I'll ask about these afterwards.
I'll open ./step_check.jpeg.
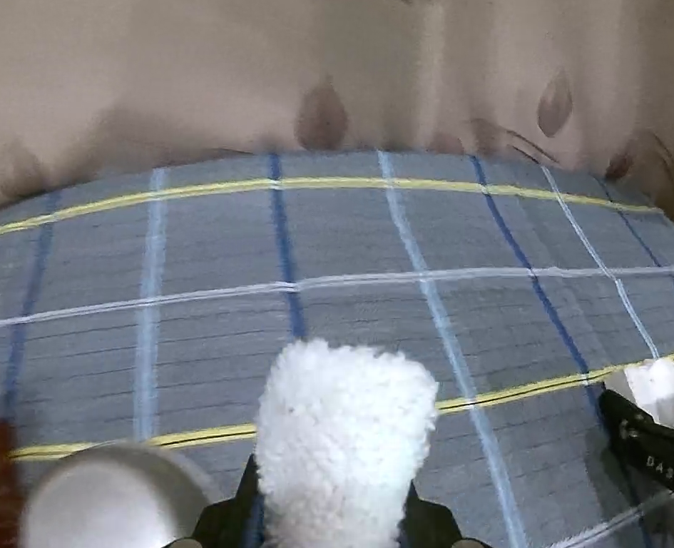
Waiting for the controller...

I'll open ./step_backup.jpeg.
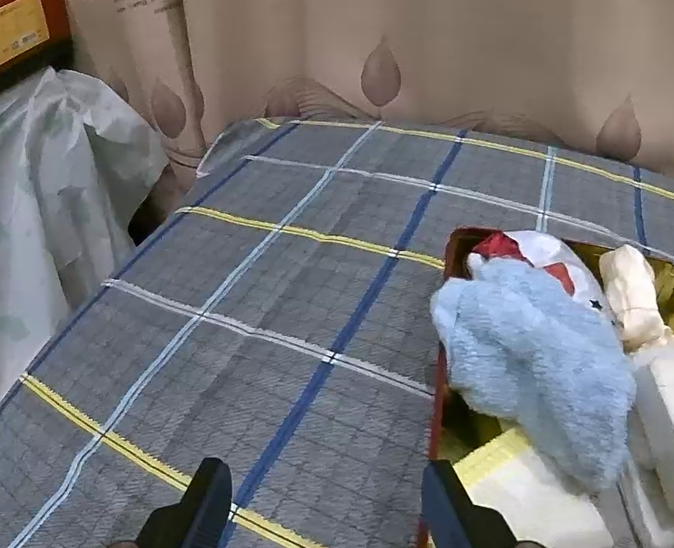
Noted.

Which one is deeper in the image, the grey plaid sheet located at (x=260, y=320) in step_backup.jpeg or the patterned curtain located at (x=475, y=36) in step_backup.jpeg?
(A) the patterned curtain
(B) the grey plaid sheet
A
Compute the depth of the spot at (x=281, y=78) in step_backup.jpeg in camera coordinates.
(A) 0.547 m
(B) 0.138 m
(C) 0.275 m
A
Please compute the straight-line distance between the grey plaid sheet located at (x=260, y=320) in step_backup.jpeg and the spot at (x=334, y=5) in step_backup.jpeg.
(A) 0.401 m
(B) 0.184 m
A
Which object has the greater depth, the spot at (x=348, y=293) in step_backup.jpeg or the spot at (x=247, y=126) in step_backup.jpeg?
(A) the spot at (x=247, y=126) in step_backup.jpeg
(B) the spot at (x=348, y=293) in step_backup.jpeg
A
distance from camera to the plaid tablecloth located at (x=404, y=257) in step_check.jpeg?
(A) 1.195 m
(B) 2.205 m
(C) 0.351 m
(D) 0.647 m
C
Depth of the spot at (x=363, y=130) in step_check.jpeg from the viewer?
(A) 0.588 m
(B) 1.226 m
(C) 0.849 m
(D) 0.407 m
D
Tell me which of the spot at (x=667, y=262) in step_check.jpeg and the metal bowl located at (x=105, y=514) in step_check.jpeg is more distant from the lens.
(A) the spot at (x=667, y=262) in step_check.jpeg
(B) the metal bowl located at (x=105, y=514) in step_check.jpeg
A
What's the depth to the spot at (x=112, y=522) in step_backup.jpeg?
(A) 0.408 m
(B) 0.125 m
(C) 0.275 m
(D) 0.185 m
D
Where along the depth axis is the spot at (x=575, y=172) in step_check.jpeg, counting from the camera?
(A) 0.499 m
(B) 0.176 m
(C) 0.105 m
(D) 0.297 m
A
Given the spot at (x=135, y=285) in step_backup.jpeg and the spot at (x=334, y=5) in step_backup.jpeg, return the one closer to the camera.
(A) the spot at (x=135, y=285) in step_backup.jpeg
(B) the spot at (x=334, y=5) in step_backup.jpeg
A
